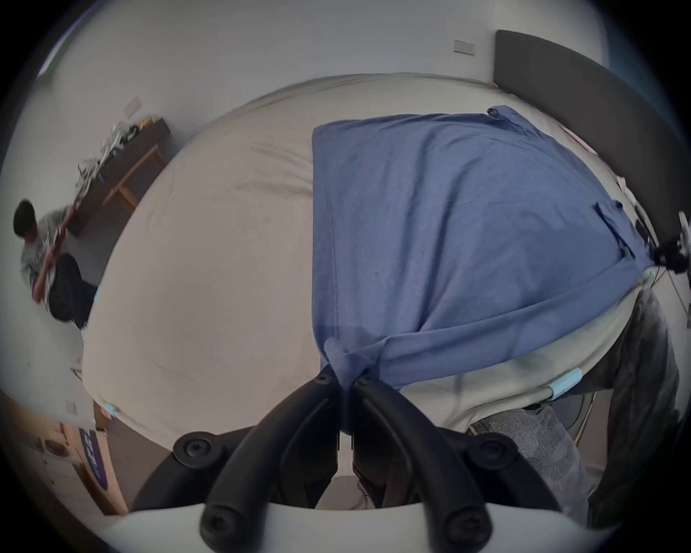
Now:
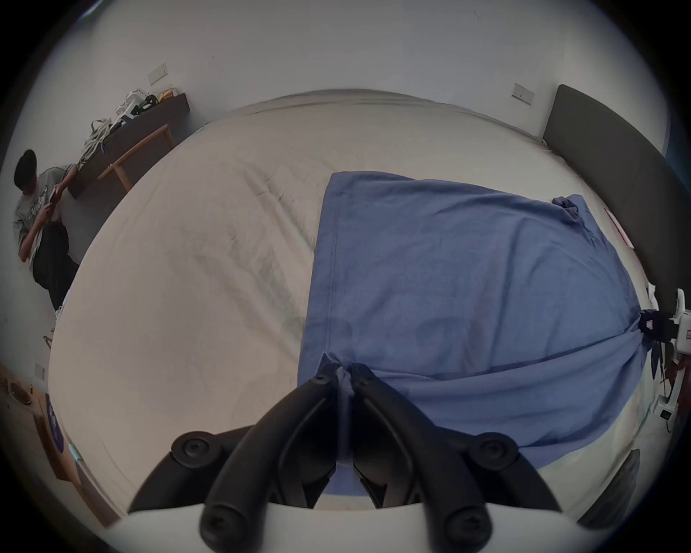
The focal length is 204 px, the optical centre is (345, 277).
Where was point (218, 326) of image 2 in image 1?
[257, 210]
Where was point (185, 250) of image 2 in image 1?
[221, 193]
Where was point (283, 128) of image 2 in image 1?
[266, 119]
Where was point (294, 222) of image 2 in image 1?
[294, 158]
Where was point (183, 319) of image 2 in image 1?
[230, 219]
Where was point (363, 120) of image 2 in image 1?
[326, 100]
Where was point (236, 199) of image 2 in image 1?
[250, 161]
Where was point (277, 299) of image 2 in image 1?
[292, 187]
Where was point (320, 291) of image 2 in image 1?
[316, 175]
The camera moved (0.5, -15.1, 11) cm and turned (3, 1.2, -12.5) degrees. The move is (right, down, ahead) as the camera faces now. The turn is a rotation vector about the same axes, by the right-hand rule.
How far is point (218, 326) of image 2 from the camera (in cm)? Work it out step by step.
Same point in image 1: (257, 210)
Lens distortion: too large to triangulate
Estimated depth ≈ 15.7 cm
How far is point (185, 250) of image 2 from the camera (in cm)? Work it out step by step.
Same point in image 1: (221, 193)
Lens distortion: too large to triangulate
Estimated depth ≈ 20.7 cm
